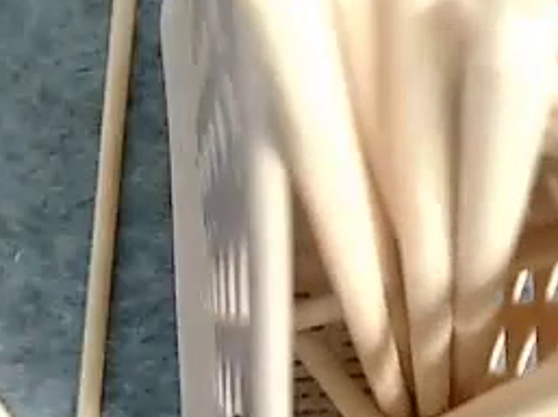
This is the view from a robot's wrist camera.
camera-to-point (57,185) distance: 25 cm
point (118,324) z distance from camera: 25 cm
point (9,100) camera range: 25 cm
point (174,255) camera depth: 25 cm
